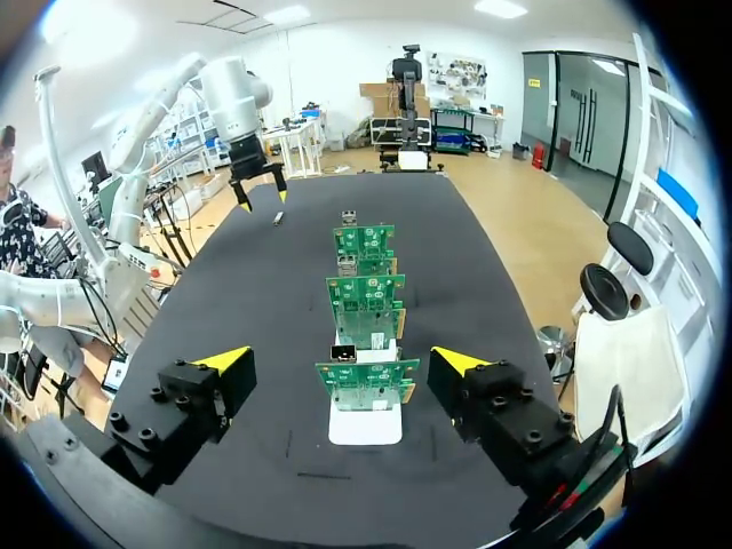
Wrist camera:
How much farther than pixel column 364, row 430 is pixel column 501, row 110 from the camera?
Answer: Around 2.78 m.
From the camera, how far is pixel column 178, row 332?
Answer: Around 0.34 m.
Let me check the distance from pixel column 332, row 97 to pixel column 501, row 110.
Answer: Around 2.98 m.
